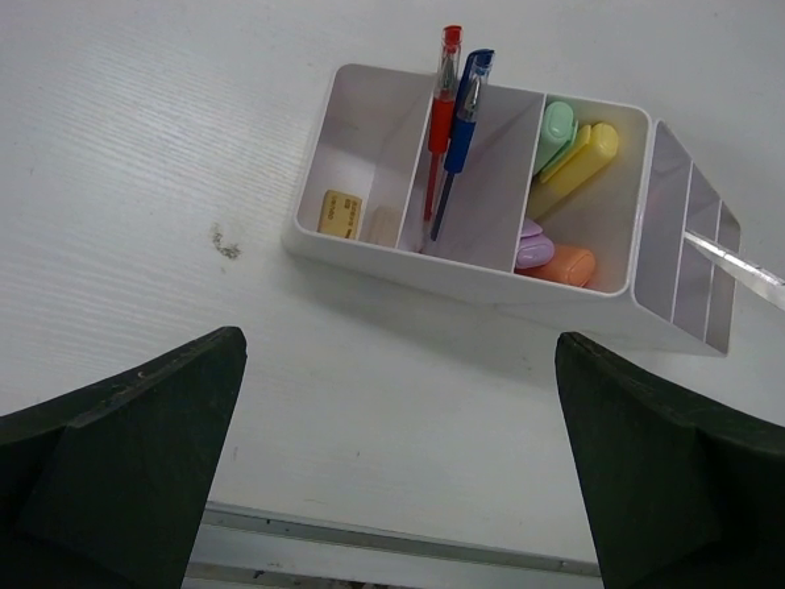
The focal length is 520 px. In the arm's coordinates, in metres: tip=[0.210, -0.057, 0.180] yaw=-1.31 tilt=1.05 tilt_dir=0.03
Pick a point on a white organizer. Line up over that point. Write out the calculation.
White organizer: pixel (395, 254)
Spot straight below the gripper: (303, 340)
Error right in the picture ≈ 0.028 m
Error up in the picture ≈ 0.039 m
Picture right, in the arm's axes = (cos(yaw), sin(yaw)) = (cos(-1.31), sin(-1.31)) = (0.258, -0.966)
Picture up, in the arm's axes = (-sin(yaw), cos(yaw)) = (0.966, 0.258)
Move = error right × picture right + error up × picture up = 0.028 × (0.258, -0.966) + 0.039 × (0.966, 0.258) = (0.045, -0.017) m
Target = tip + move = (0.210, -0.057) + (0.045, -0.017) = (0.255, -0.074) m
Length of the move = √(0.045² + (-0.017)²) = 0.048 m
Lined up to begin with (within 0.02 m)? 0.048 ≥ 0.02, so no
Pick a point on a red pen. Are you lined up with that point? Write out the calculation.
Red pen: pixel (445, 102)
Spot straight below the gripper: (303, 340)
Error right in the picture ≈ 0.050 m
Error up in the picture ≈ 0.115 m
Picture right, in the arm's axes = (cos(yaw), sin(yaw)) = (cos(-1.31), sin(-1.31)) = (0.258, -0.966)
Picture up, in the arm's axes = (-sin(yaw), cos(yaw)) = (0.966, 0.258)
Move = error right × picture right + error up × picture up = 0.050 × (0.258, -0.966) + 0.115 × (0.966, 0.258) = (0.124, -0.019) m
Target = tip + move = (0.210, -0.057) + (0.124, -0.019) = (0.334, -0.076) m
Length of the move = √(0.124² + (-0.019)²) = 0.125 m
Lined up (within 0.02 m)? 0.125 ≥ 0.02, so no
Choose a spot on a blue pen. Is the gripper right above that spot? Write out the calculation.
Blue pen: pixel (464, 121)
Spot straight below the gripper: (303, 340)
Error right in the picture ≈ 0.061 m
Error up in the picture ≈ 0.107 m
Picture right, in the arm's axes = (cos(yaw), sin(yaw)) = (cos(-1.31), sin(-1.31)) = (0.258, -0.966)
Picture up, in the arm's axes = (-sin(yaw), cos(yaw)) = (0.966, 0.258)
Move = error right × picture right + error up × picture up = 0.061 × (0.258, -0.966) + 0.107 × (0.966, 0.258) = (0.119, -0.031) m
Target = tip + move = (0.210, -0.057) + (0.119, -0.031) = (0.329, -0.088) m
Length of the move = √(0.119² + (-0.031)²) = 0.123 m
Lined up (within 0.02 m)? 0.123 ≥ 0.02, so no
